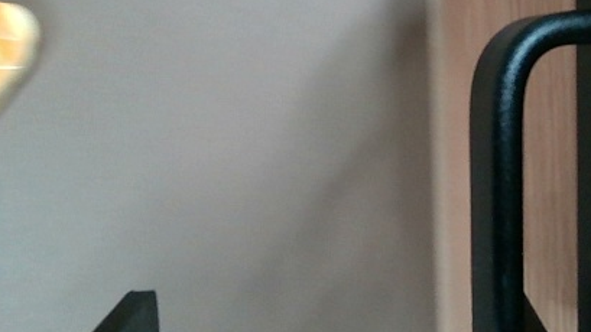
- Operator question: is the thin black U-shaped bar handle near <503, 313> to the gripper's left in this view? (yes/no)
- No.
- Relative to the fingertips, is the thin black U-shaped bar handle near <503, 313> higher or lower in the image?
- Lower.
